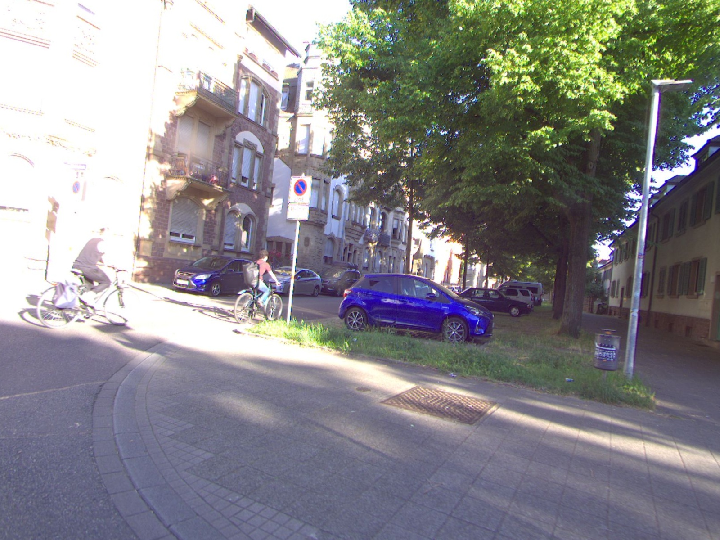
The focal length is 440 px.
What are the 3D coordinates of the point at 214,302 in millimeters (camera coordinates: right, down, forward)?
(-4917, 1086, 15466)

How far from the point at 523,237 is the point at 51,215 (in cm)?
2398

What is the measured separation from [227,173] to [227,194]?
3.16 ft

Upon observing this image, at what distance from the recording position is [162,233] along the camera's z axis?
19.8 metres

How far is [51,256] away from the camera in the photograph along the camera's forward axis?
15847 mm

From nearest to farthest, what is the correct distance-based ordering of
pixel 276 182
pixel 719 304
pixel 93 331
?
pixel 93 331 → pixel 719 304 → pixel 276 182

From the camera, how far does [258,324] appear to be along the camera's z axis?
10058 mm

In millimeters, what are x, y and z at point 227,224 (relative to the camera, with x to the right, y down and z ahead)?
(-6980, -2326, 24155)

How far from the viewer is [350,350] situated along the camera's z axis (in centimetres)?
786

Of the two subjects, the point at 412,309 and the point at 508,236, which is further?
the point at 508,236

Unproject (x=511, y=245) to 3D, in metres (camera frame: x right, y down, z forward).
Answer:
(11.07, -1.72, 31.82)

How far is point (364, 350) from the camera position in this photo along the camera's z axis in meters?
7.92

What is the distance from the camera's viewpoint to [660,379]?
7.73 m

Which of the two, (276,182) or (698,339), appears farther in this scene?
(276,182)

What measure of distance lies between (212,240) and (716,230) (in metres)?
21.4

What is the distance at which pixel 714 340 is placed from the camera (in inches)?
551

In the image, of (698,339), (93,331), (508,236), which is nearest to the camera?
(93,331)

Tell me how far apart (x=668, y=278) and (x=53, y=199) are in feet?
85.9

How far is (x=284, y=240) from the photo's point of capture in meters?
32.5

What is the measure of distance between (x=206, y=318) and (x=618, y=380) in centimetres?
890

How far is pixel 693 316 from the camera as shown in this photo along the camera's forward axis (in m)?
16.6

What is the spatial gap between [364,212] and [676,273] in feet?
81.0

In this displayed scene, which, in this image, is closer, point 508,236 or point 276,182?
point 508,236
